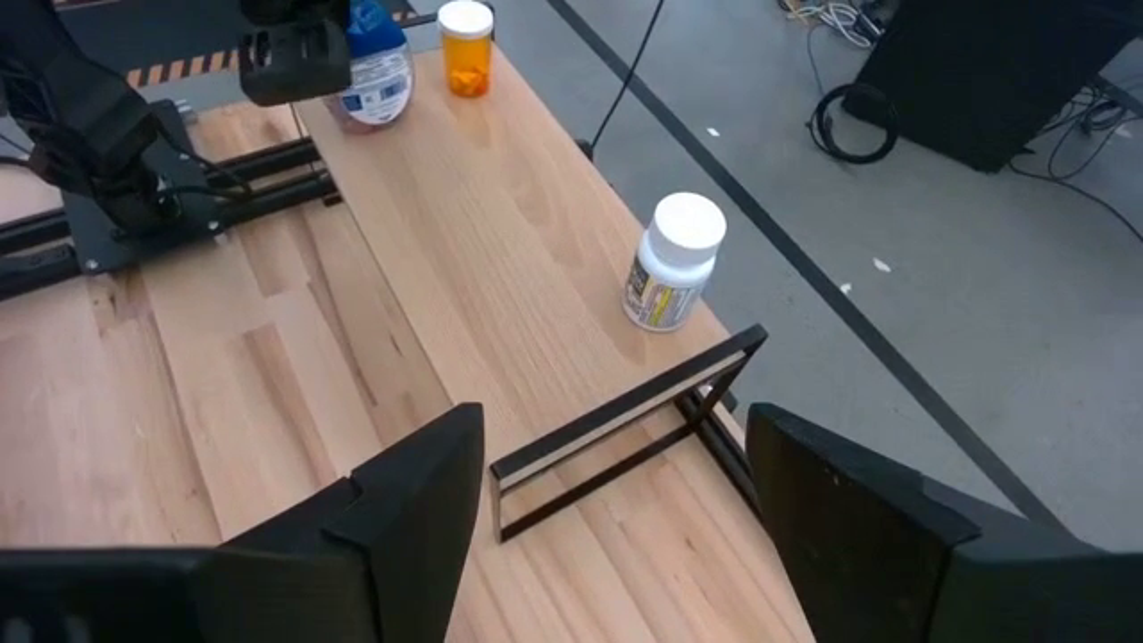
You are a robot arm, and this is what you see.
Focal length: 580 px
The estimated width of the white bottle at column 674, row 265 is 4.8 cm.
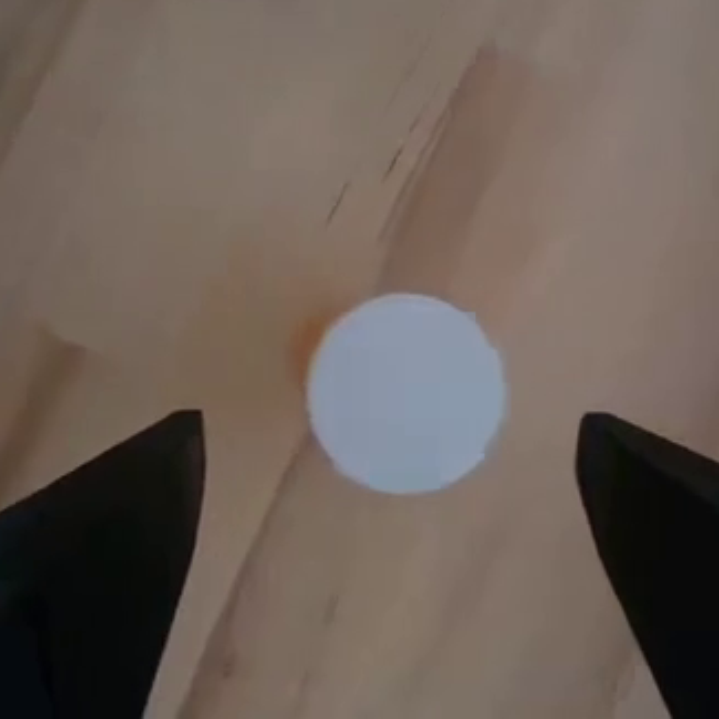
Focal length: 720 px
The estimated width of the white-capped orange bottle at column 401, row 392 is 4.5 cm.
